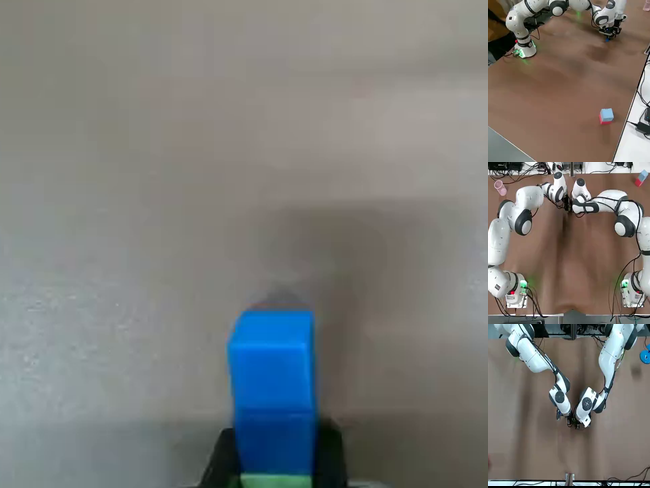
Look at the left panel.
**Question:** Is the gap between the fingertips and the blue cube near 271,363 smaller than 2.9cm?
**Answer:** no

